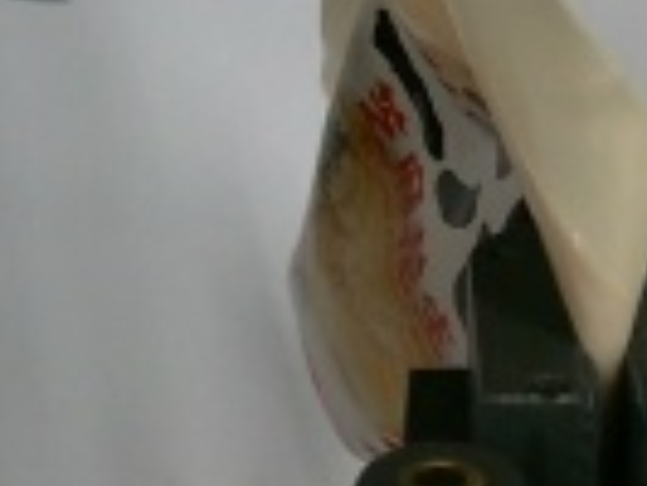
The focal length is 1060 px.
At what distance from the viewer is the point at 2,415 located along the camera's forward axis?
0.271m

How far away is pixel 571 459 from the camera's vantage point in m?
0.077

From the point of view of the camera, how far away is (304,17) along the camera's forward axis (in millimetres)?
310

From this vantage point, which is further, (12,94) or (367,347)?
(12,94)

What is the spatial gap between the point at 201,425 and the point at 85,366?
3.3 centimetres

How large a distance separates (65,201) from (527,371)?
8.80 inches

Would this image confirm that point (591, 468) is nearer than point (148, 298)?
Yes

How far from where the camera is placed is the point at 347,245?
0.491 ft

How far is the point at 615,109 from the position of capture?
86 mm

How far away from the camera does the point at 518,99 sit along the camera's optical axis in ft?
0.289

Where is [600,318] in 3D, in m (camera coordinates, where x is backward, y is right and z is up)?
(-0.086, 0.023, -0.006)

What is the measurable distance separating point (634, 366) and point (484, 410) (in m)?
0.013

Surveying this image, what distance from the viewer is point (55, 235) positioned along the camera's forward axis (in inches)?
11.25

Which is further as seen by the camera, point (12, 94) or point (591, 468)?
point (12, 94)

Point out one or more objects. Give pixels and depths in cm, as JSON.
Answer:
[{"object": "pouch", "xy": [425, 216], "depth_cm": 12.2}]

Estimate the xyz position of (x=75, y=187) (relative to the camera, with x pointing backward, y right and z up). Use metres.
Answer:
(-0.290, -0.064, 0.015)

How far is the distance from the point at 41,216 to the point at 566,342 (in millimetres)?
222

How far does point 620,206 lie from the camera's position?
0.087m
